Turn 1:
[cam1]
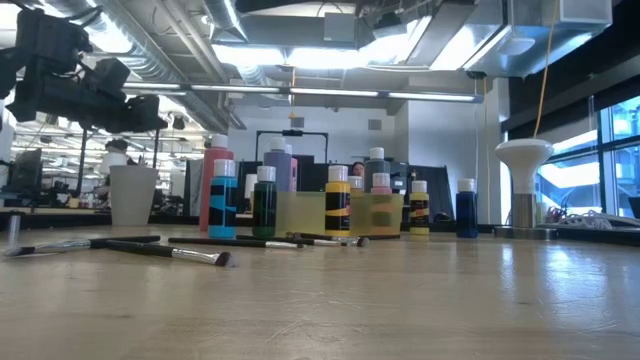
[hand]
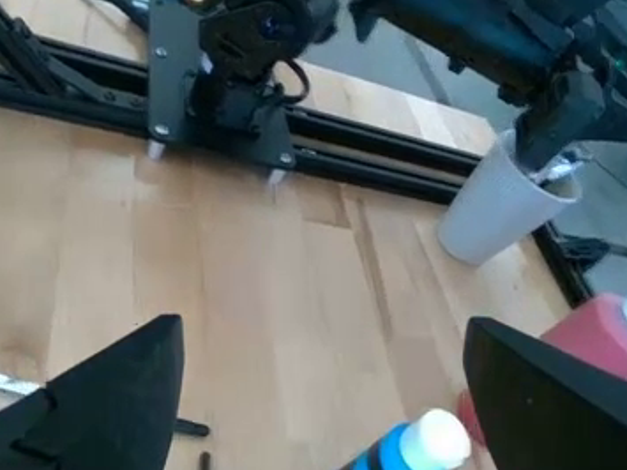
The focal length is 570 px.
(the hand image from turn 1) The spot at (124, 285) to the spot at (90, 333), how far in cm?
4.2 cm

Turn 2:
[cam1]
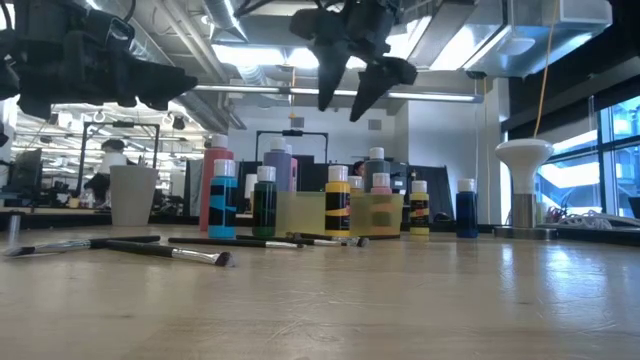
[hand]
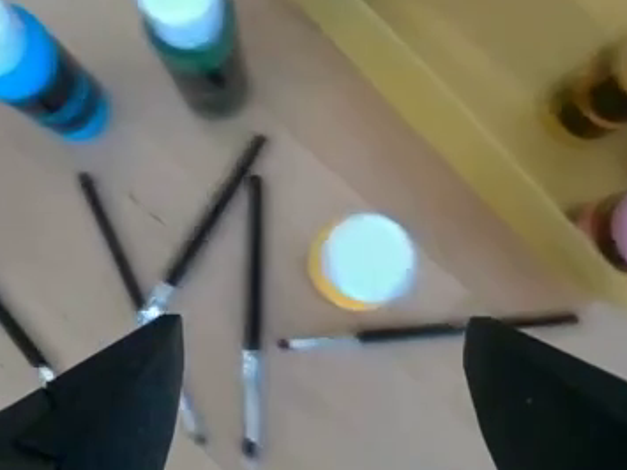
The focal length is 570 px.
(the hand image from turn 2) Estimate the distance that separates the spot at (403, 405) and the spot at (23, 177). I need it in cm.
21.3 cm

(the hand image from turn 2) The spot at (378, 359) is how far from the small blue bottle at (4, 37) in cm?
20.2 cm

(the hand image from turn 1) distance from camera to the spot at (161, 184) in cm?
43.5 cm

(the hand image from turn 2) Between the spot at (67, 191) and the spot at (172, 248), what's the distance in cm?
5.9 cm

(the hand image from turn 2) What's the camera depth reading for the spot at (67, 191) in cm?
27.3 cm

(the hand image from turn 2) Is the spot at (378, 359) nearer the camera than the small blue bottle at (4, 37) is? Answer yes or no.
No

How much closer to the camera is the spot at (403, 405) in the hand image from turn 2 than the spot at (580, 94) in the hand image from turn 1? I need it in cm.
6.4 cm

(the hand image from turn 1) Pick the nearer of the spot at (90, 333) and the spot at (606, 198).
The spot at (90, 333)

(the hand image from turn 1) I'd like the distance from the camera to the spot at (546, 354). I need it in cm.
8.9 cm

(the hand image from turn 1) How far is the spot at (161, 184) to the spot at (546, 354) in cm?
38.2 cm

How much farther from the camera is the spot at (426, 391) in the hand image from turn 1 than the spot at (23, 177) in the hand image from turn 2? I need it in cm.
15.1 cm

